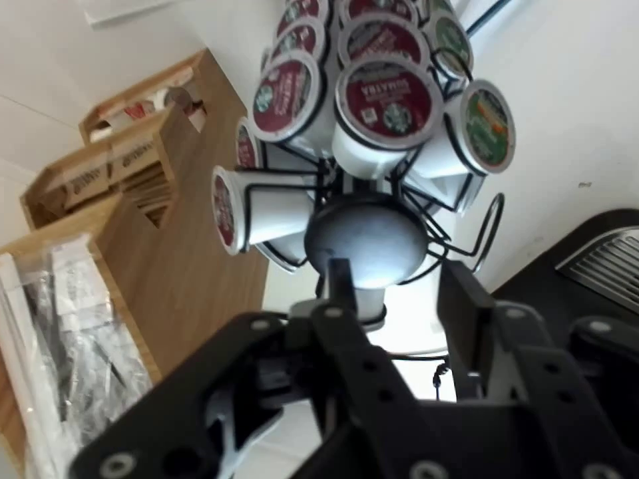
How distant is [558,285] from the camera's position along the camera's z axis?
2.312ft

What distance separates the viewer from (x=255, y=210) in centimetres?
25.4

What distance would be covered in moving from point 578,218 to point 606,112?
156 millimetres

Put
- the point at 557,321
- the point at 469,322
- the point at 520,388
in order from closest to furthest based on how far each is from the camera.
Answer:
the point at 520,388, the point at 469,322, the point at 557,321

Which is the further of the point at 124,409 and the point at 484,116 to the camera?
the point at 124,409

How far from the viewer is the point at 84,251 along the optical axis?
33.4cm

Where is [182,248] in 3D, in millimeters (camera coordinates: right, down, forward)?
(-107, 7, 376)

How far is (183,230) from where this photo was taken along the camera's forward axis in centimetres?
38.5

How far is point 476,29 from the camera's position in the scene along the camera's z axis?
19.07 inches

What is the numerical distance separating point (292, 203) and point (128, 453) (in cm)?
19.3

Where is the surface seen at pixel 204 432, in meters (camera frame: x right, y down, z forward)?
(-0.021, 0.035, 0.087)

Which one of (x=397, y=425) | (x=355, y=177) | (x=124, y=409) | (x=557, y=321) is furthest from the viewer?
(x=557, y=321)

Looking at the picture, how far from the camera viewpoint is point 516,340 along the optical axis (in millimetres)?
116

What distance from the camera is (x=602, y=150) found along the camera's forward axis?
1.954ft

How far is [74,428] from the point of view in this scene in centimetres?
33.5

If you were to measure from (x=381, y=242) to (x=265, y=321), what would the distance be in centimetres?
14.4

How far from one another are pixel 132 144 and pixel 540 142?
46.2cm

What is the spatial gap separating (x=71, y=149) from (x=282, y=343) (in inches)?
22.29

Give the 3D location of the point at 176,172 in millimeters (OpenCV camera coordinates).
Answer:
(-119, -55, 401)

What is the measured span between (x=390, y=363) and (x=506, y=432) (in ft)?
0.078

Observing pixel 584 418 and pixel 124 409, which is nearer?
pixel 584 418

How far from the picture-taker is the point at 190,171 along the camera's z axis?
0.424 meters
